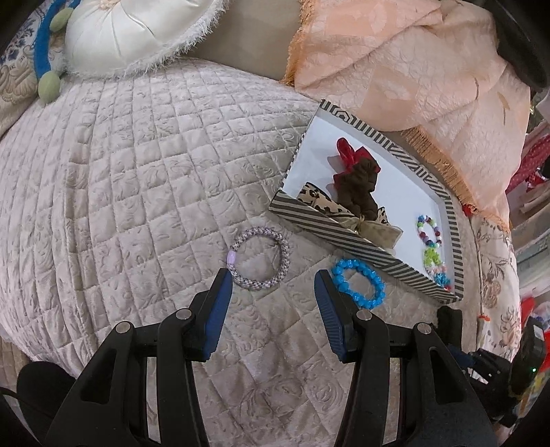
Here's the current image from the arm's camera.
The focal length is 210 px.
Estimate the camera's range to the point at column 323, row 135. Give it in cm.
30.1 centimeters
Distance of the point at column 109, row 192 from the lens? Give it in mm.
165 millimeters
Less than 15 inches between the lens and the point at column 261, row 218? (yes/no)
yes
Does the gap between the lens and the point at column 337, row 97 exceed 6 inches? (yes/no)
yes
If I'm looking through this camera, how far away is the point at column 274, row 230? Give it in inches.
8.0 inches
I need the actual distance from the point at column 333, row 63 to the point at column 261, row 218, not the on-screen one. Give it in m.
0.331 meters
